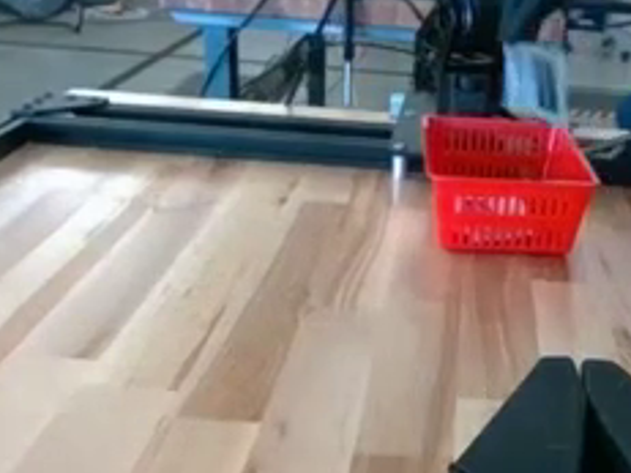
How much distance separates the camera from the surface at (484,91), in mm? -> 715
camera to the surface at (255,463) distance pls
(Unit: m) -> 0.395
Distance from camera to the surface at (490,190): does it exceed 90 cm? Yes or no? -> No.
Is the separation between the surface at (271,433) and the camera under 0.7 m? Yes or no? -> Yes.
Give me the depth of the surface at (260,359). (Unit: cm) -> 47.8
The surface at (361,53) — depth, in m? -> 1.946
